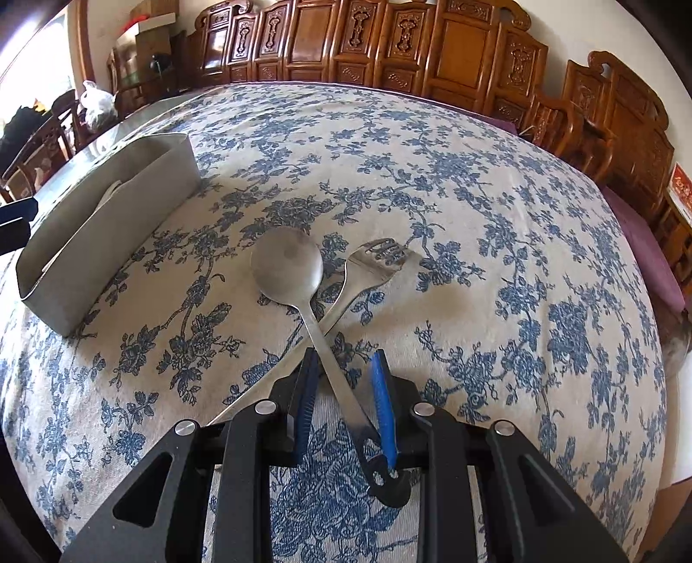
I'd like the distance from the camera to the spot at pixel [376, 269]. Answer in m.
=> 0.15
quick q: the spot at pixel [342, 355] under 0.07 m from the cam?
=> No.
